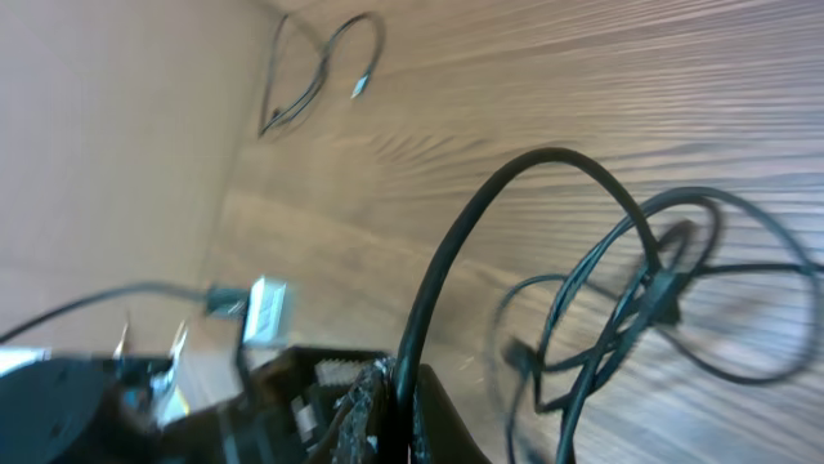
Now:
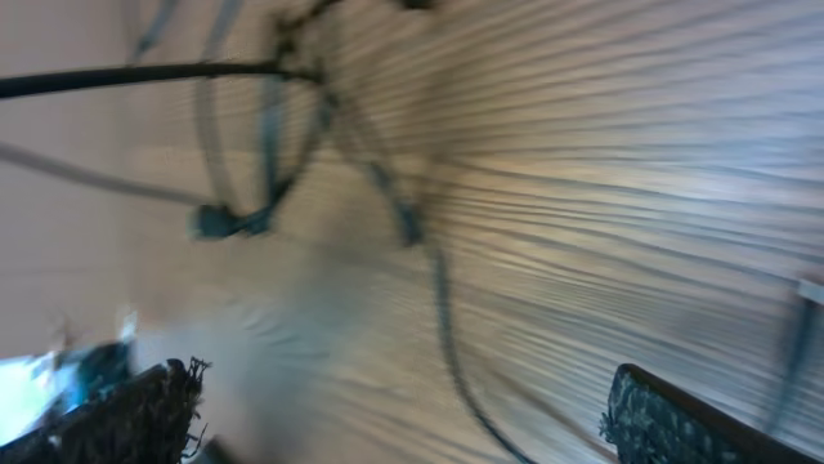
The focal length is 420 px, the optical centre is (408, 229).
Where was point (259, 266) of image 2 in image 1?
[347, 324]
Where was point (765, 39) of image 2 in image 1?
[787, 271]
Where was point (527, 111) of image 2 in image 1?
[615, 269]
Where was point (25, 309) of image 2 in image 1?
[107, 310]
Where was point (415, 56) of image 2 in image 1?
[531, 204]
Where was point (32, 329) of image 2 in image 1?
[106, 328]
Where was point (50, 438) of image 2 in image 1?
on the gripper
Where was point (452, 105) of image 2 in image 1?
[555, 247]
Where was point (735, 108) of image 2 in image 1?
[765, 309]
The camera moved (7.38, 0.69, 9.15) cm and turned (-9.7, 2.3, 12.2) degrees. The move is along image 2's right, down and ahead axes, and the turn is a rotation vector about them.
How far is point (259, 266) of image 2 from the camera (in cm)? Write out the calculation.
Match in image 1: (347, 324)
Lens distortion: small
With the camera's turn undone = (347, 324) rotated by (9.7, -2.3, -12.2) degrees = (345, 264)
Parallax in x = 345 - 259 = 86 px
Pixels from centre = 345 - 408 = -63 px
Depth = (focal length × move right - pixels from centre × move ahead) / parallax = (420 × 7.38 - (-63) × 9.15) / 86 = (3099.6 - (-576.45)) / 86 = 3676.05 / 86 = 42.7 cm
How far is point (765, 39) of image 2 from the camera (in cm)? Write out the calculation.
Match in image 1: (787, 271)
Lens distortion: small
With the camera's turn undone = (787, 271) rotated by (9.7, -2.3, -12.2) degrees = (755, 122)
Parallax in y = 122 - 39 = 83 px
Pixels from centre = 122 - 229 = -107 px
Depth = (focal length × move down - pixels from centre × move ahead) / parallax = (420 × 0.69 - (-107) × 9.15) / 83 = (289.8 - (-979.05)) / 83 = 1268.85 / 83 = 15.3 cm
